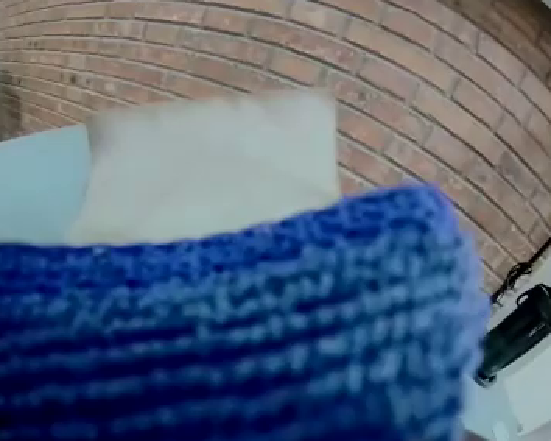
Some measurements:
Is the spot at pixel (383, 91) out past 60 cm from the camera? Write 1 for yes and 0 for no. 0
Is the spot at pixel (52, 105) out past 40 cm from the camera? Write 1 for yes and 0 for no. 1
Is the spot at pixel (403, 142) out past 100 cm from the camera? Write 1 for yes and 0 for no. 0
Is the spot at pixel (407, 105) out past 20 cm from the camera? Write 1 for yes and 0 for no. 1
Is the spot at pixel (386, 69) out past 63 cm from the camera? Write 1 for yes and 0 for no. 0
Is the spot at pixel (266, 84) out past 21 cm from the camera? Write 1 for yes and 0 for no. 1
